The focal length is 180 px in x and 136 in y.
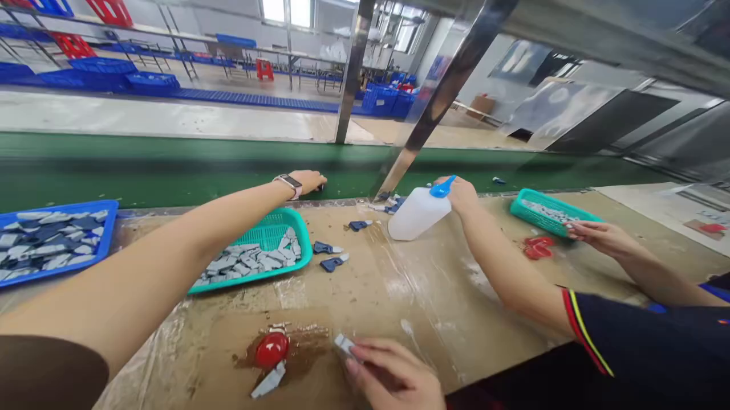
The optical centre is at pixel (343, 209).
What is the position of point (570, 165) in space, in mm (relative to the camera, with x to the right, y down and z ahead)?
(1949, -498, 1563)

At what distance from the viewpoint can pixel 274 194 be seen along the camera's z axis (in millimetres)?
303

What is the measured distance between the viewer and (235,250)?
305 millimetres

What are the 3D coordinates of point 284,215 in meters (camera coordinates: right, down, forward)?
(-0.116, 0.019, 0.355)

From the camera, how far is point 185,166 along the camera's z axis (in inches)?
21.89

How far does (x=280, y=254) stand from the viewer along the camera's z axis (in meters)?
0.308

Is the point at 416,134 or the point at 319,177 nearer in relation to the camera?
the point at 416,134

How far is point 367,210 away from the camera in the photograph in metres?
0.447

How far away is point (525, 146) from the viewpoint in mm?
1187

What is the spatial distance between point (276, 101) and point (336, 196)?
3813 millimetres

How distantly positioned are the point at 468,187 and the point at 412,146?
0.699 ft

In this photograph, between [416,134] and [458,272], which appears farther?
[458,272]

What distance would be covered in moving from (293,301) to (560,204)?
2.804 feet

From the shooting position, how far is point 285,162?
646mm

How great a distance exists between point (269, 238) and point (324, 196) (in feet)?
0.633

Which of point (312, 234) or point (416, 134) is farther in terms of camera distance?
point (312, 234)

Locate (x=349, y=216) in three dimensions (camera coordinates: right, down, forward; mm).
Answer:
(12, 23, 424)

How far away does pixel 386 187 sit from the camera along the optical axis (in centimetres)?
49.8

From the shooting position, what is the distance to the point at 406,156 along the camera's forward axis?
0.323 metres

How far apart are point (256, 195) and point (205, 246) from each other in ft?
0.398

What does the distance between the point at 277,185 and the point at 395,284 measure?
311mm
